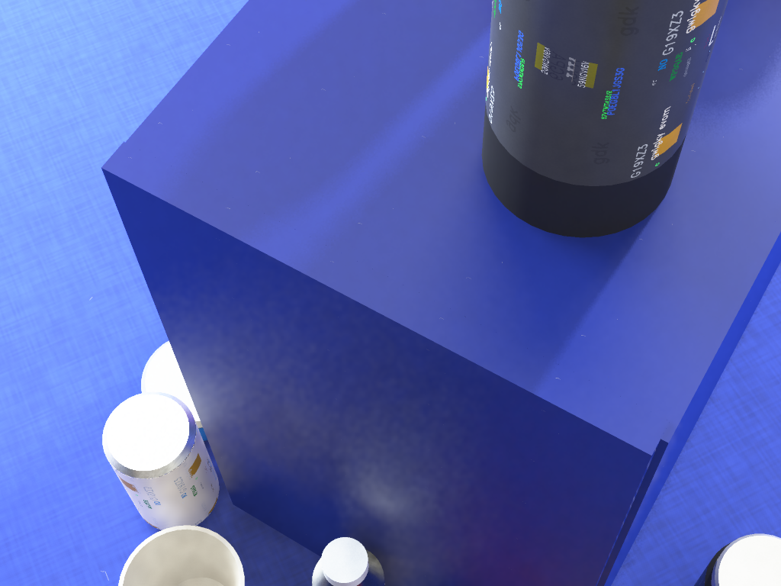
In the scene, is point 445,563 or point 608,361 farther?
point 445,563

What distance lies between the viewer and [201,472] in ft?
2.93

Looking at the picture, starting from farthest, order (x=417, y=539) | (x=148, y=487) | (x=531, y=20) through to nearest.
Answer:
(x=148, y=487) > (x=417, y=539) > (x=531, y=20)

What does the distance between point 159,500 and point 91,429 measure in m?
0.14

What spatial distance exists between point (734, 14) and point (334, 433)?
306mm

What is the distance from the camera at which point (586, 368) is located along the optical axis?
1.671 feet

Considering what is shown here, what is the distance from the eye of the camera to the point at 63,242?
108.2 cm

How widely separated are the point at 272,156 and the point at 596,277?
15.9 centimetres

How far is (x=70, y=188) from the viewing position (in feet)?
3.65

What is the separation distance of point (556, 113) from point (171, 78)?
0.76m

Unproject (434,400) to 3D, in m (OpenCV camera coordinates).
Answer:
(0.020, 0.050, 0.568)

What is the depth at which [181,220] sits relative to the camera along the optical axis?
56.2 centimetres

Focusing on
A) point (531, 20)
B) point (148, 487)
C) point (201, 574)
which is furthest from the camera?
point (201, 574)

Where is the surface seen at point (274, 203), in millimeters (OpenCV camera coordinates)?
(-52, -41, 554)

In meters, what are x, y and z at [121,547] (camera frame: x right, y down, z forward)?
(-0.207, 0.196, 0.943)

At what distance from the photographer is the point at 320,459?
73.8 cm

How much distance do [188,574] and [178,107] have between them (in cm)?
45.4

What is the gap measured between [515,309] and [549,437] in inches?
2.28

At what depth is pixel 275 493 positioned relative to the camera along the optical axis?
2.819ft

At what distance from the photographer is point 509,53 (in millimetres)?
468

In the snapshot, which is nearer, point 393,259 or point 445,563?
point 393,259

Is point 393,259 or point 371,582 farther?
point 371,582

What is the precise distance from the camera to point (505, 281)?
53.1 cm
